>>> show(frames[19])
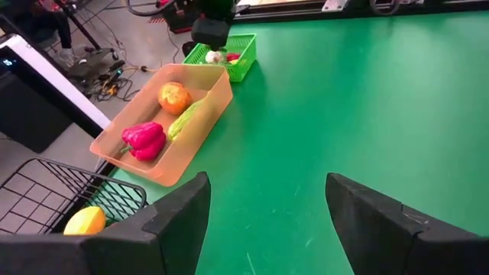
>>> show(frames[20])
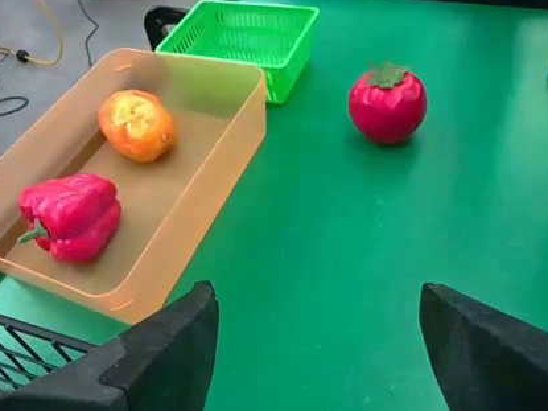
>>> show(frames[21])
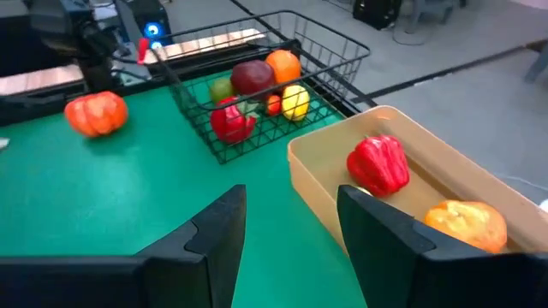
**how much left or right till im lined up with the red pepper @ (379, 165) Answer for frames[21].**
About 4.8 inches to the right.

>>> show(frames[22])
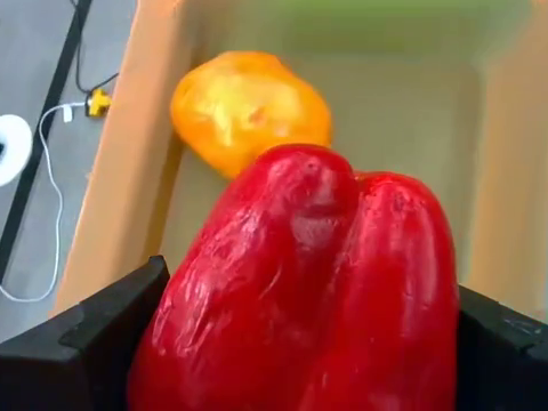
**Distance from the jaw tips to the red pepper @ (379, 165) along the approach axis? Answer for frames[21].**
Approx. 8.6 inches.

